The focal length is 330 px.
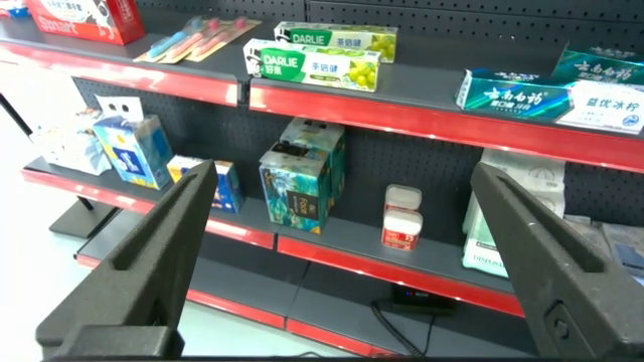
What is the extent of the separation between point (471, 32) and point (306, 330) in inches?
33.92

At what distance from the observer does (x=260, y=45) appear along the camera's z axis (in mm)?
510

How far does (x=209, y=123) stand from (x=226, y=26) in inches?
12.51

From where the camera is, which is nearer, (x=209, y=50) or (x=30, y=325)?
(x=209, y=50)

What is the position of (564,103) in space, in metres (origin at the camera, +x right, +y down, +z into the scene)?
(0.316, -0.113, 0.418)

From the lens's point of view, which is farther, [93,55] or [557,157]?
[93,55]

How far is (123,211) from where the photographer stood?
1.225m

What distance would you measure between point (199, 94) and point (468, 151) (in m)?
0.594

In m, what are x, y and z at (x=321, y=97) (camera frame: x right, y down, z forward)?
(0.001, -0.142, 0.499)

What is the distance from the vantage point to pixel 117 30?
24.10 inches

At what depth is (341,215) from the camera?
0.828 metres

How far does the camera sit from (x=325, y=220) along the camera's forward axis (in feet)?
2.621

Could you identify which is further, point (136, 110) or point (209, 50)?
point (136, 110)

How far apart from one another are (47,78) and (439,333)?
1.802 meters

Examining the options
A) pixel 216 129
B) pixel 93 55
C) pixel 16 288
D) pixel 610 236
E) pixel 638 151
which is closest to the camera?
pixel 638 151

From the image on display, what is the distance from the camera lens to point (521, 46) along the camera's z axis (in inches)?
24.18

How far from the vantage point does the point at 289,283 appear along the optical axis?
3.455 feet

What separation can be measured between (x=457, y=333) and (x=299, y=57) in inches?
35.17

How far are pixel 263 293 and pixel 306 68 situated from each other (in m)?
0.741

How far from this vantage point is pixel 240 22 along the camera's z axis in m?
0.691

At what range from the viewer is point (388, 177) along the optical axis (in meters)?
0.860

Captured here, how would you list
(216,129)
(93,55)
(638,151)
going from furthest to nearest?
1. (216,129)
2. (93,55)
3. (638,151)

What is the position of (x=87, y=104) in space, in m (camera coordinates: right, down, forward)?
(-0.756, -0.279, 1.045)
